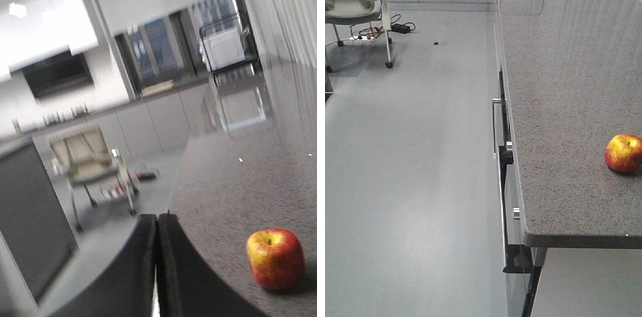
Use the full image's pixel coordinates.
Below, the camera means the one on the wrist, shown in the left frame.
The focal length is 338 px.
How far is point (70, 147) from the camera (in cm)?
270.9
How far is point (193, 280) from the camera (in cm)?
8.1
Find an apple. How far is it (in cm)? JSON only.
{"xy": [275, 258], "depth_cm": 39.7}
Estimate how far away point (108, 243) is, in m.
2.489
